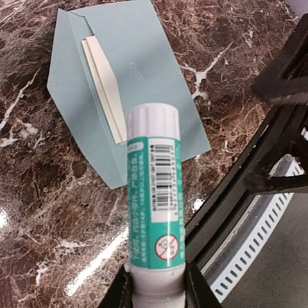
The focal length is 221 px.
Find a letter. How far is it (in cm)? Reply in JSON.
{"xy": [104, 83], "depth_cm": 22.2}
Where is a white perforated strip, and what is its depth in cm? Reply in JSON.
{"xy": [262, 237], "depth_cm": 27.7}
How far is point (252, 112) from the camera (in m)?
0.29
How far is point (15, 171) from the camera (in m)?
0.19
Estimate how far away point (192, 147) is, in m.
0.25
